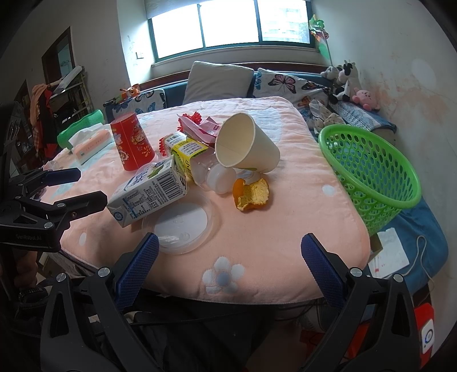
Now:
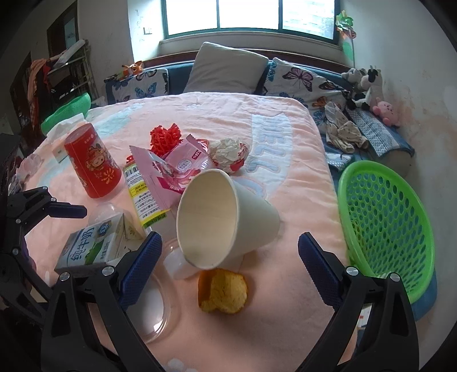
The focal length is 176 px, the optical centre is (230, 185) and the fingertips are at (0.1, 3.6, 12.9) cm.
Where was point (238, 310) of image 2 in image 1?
[265, 202]
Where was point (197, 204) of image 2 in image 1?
[229, 133]
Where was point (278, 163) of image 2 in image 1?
[272, 133]
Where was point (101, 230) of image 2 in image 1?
[157, 165]
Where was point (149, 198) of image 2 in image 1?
[191, 145]
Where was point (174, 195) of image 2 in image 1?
[210, 138]
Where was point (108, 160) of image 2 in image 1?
[146, 139]
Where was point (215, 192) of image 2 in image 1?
[239, 126]
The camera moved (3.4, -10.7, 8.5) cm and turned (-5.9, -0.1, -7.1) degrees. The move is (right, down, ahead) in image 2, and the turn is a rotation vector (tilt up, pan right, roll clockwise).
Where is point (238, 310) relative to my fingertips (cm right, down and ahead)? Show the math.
Same point in image 1: (265, 202)
Lens distortion: too large to triangulate
Estimated depth: about 12.5 cm
Right of the camera: about 0.7 cm
Down from the camera: about 10.9 cm
Offset = (right, down, depth) - fingertips = (0.7, 10.9, 12.5) - (0.1, 3.6, 12.9) = (0.6, 7.3, -0.4) cm
Between the fingers? no
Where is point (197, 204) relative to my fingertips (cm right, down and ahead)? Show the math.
Same point in image 1: (229, 133)
Lens distortion: small
Corrected for the turn = (229, 133) rotated by (5.9, 0.1, 7.1) degrees = (237, 113)
Parallax in y = 113 - 204 = -91 px
Pixels from centre = 113 - 185 = -72 px
Depth = (focal length * move down - pixels from centre * move ahead) / parallax = (176 * (-10.7) - (-72) * 8.5) / (-91) = (-1883.2 - (-612)) / (-91) = -1271.2 / (-91) = 14.0 cm
Right of the camera = (x - centre x) * depth / focal length = (197 - 230) * 14.0 / 176 = -2.6 cm
Down from the camera = (y - centre y) * depth / focal length = (204 - 185) * 14.0 / 176 = 1.5 cm
Offset = (right, down, depth) - fingertips = (-2.6, 1.5, 14.0) - (0.1, 3.6, 12.9) = (-2.7, -2.1, 1.1) cm
Between the fingers? no
